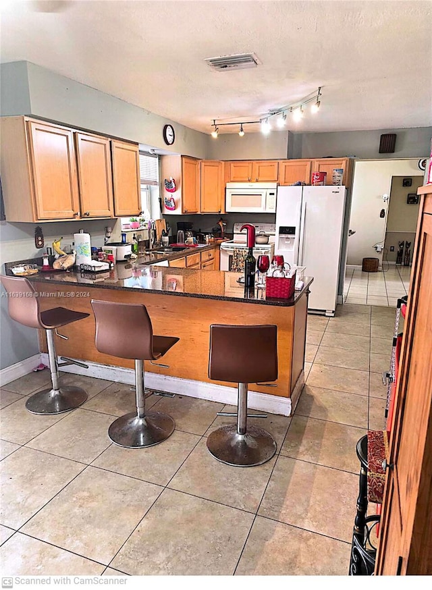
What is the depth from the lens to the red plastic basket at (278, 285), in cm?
249.2
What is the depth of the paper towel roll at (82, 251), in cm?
353.5
